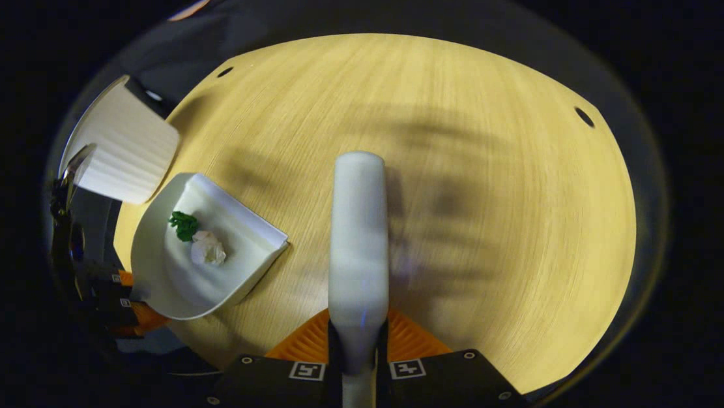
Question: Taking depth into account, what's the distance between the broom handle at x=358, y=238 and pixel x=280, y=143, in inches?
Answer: approx 6.3 in

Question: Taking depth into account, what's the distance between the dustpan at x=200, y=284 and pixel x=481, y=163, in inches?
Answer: approx 12.9 in

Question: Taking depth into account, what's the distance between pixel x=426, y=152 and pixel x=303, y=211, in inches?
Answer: approx 5.0 in

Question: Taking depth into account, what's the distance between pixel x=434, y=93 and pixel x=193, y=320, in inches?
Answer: approx 16.9 in

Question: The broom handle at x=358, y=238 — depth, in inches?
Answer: Depth: 4.4 in.

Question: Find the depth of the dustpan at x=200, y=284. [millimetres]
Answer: It's 164 mm away.

